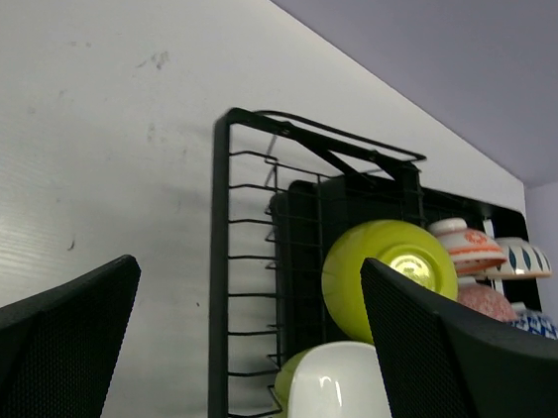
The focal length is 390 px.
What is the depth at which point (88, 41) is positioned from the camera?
0.37 metres

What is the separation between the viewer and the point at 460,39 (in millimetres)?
553

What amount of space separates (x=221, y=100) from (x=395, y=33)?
283 millimetres

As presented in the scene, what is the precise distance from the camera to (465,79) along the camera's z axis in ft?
2.06

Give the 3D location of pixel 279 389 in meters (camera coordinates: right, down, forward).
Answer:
(0.000, 0.119, 0.251)

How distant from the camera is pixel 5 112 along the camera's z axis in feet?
1.03

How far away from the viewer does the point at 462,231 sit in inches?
18.36

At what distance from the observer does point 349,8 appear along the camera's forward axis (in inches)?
20.66

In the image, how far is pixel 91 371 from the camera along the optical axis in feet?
0.35

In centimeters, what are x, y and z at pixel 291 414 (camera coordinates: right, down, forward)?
(0.8, 12.7, 23.6)

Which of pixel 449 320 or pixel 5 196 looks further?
pixel 5 196

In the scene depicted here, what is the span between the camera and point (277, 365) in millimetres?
420

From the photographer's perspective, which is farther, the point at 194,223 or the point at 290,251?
the point at 290,251

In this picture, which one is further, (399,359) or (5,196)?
(5,196)

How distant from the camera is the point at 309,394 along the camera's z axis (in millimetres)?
254

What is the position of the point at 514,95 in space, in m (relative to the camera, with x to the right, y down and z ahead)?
(0.385, -0.185, 0.647)

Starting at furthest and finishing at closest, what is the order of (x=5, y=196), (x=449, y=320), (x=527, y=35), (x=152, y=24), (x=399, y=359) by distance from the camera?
(x=527, y=35) > (x=152, y=24) > (x=5, y=196) > (x=399, y=359) > (x=449, y=320)

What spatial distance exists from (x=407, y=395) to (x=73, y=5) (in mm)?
430

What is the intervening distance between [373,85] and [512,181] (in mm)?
458

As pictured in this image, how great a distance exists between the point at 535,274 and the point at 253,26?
48.4 centimetres

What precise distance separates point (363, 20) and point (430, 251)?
1.254 feet

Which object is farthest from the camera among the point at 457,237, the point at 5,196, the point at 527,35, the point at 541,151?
the point at 541,151

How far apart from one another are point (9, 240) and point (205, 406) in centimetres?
23.0
